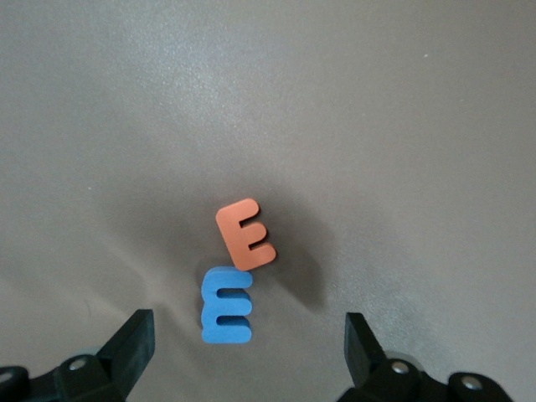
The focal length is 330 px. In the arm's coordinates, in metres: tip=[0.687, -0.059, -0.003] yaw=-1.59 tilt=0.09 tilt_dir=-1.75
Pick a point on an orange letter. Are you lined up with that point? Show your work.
Orange letter: pixel (239, 238)
Going straight down, the gripper lands at: (250, 327)
Error right in the image: about -0.004 m
Error up in the image: about 0.048 m
Image right, in the arm's axes = (cos(yaw), sin(yaw)) = (cos(-1.59), sin(-1.59)) = (-0.019, -1.000)
Image up, in the arm's axes = (-sin(yaw), cos(yaw)) = (1.000, -0.019)
Move = error right * image right + error up * image up = -0.004 * (-0.019, -1.000) + 0.048 * (1.000, -0.019) = (0.048, 0.003) m
Target = tip + move = (0.687, -0.059) + (0.048, 0.003) = (0.735, -0.056) m
Distance to move = sqrt(0.048^2 + 0.003^2) = 0.048 m
Lined up (within 0.02 m)? 0.048 >= 0.02, so no
